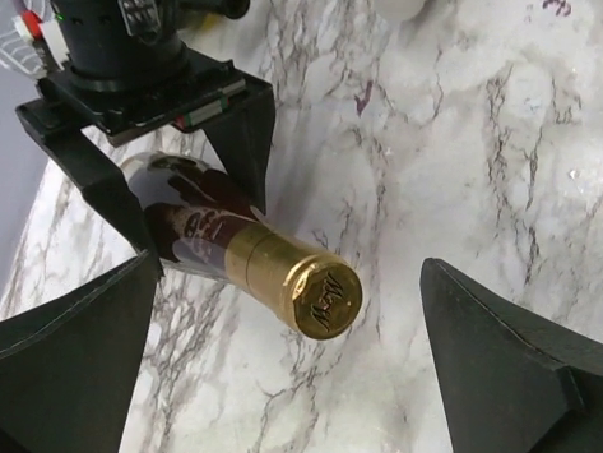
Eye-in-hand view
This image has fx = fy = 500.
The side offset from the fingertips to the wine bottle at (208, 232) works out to 4.0 cm left.
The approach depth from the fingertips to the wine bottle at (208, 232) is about 5.6 cm.
